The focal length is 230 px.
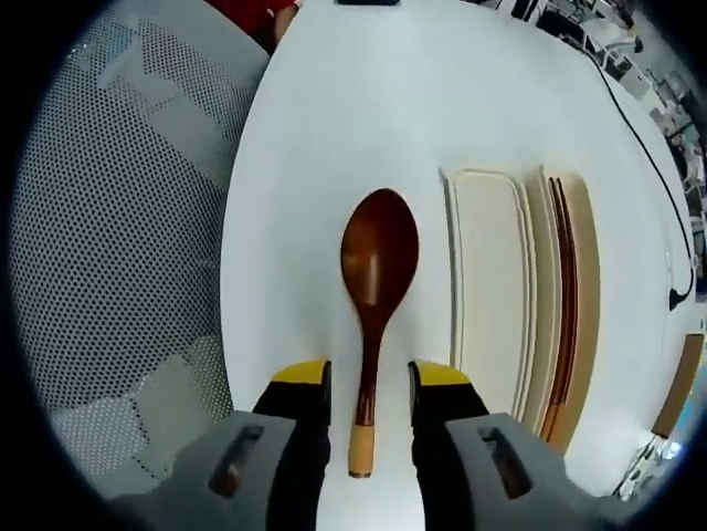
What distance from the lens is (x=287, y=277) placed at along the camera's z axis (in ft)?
0.431

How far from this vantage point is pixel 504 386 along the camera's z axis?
11.7 cm

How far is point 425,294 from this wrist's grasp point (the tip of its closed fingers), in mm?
42

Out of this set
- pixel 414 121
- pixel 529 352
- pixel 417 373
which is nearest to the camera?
pixel 417 373

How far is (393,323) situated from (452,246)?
56 millimetres

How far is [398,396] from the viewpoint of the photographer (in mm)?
121

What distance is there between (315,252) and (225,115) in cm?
15.5

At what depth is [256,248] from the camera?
0.134 meters

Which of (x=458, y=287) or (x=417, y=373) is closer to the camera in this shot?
(x=417, y=373)

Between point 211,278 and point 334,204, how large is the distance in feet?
0.362

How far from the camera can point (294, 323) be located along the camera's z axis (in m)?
0.128

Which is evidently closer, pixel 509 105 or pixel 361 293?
pixel 361 293

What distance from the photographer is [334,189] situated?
13.7cm

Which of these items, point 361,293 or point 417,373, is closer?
point 417,373

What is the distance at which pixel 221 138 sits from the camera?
152 mm

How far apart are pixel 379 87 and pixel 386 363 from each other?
19.5cm

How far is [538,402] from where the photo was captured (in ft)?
0.342

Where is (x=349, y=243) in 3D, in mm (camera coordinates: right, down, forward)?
(-8, -8, 120)

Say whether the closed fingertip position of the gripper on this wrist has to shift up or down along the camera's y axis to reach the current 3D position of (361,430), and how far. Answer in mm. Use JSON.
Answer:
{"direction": "down", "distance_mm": 46}

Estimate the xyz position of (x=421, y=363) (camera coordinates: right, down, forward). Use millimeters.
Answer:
(27, 50, 102)

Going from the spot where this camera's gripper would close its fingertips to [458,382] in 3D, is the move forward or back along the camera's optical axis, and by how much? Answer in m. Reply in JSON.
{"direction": "back", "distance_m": 0.045}

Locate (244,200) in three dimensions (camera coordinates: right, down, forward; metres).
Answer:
(-0.081, -0.039, 0.139)

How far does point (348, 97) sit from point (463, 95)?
0.308ft

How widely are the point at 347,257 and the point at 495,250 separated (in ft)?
0.293

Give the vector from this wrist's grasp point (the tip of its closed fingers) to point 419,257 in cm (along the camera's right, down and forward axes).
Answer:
(1.9, -5.7, 0.3)

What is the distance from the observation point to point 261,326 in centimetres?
12.8

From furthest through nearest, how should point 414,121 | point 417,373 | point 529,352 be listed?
1. point 414,121
2. point 529,352
3. point 417,373
